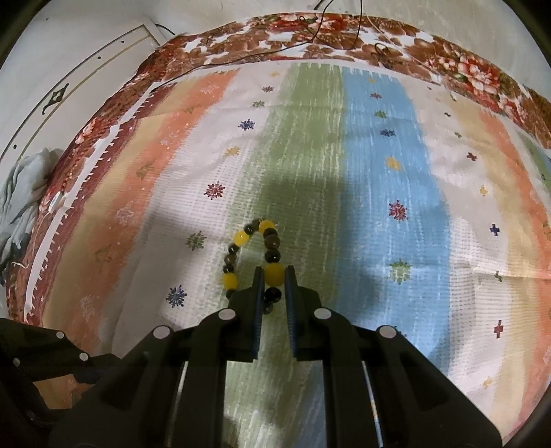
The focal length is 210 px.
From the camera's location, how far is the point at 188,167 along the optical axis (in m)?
0.249

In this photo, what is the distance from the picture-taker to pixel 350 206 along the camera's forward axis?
193 mm

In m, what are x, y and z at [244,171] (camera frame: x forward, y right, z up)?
(0.232, -0.035, 0.058)

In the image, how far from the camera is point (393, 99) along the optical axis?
0.273 metres

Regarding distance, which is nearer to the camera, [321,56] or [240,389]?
[240,389]

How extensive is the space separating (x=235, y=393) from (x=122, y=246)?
20.4cm

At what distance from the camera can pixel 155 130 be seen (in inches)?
12.51

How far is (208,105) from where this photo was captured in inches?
12.64

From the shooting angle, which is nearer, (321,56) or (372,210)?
(372,210)

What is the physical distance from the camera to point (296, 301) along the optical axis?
0.088 m

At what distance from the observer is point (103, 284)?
0.183 m

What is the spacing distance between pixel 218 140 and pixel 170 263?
0.172 m

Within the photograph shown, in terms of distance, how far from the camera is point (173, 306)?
16.9 centimetres

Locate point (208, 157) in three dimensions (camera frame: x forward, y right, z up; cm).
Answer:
(25.2, -8.6, 8.3)

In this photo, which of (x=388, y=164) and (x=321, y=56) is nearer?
(x=388, y=164)

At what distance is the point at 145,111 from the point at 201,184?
0.345 m

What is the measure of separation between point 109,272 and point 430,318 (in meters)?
0.336

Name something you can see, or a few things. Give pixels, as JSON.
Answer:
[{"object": "bracelet", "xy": [238, 237]}]
